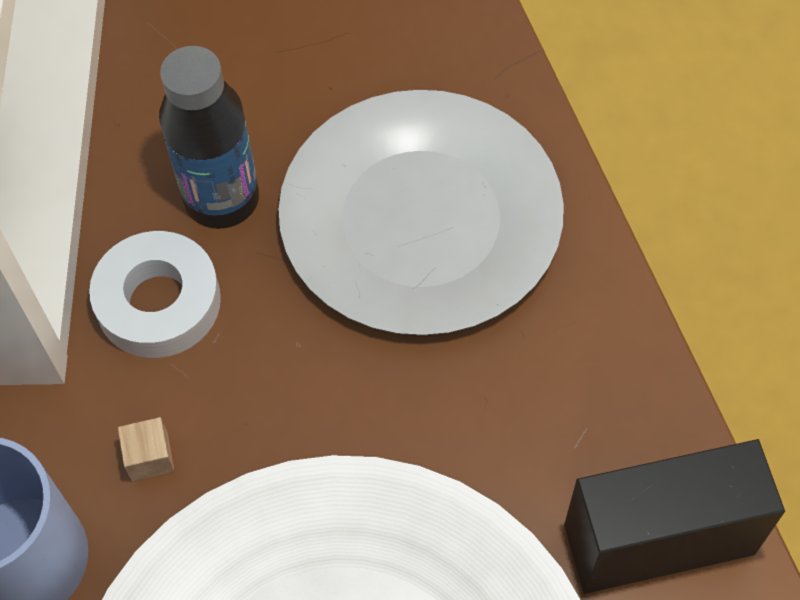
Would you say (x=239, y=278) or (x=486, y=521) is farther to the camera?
(x=239, y=278)

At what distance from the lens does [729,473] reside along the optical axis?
0.652m

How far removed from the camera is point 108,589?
68.4cm

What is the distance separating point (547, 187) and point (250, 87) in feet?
0.624

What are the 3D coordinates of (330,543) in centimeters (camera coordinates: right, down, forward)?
(-3.5, 12.1, 70.3)

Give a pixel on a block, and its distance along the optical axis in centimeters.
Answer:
(146, 449), 71.2 centimeters

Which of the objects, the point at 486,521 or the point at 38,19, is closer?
the point at 486,521

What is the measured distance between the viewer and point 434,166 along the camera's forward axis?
2.653 feet

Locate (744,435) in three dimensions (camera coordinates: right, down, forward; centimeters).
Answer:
(36.9, 14.5, 151.2)

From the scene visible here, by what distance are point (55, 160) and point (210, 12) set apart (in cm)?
14.3

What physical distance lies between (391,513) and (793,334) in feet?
3.180

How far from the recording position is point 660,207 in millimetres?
1644

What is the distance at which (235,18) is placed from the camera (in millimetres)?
865

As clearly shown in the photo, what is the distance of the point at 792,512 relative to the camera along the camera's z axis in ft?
4.828

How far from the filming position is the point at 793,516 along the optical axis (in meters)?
1.470

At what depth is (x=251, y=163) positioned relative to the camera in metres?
0.771

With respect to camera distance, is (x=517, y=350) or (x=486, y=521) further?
(x=517, y=350)

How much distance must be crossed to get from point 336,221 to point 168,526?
19.8 cm
